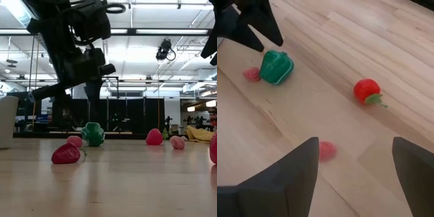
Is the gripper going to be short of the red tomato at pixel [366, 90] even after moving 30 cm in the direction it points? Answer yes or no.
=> No
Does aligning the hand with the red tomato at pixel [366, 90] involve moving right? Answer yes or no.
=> Yes
